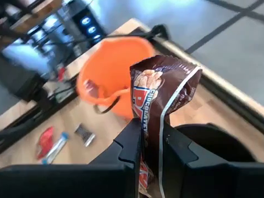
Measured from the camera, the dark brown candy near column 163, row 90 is 9.3 cm away.
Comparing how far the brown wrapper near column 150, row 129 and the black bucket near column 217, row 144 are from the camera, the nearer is the brown wrapper.
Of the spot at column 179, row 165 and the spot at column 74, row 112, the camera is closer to the spot at column 179, row 165.
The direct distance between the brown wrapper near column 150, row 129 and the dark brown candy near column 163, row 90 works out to 2.1 cm.
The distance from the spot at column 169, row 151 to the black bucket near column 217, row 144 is 21.5 cm.
